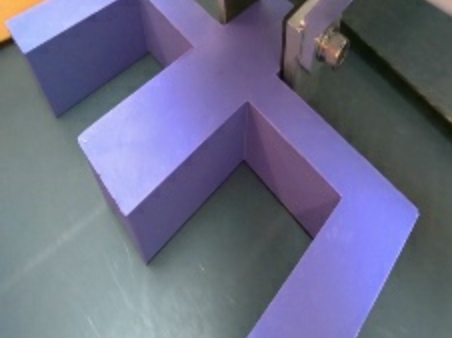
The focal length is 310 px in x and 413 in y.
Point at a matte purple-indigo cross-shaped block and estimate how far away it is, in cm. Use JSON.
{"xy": [221, 103], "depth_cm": 12.0}
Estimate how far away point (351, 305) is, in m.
0.087
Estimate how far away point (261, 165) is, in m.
0.134
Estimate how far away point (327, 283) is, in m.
0.090
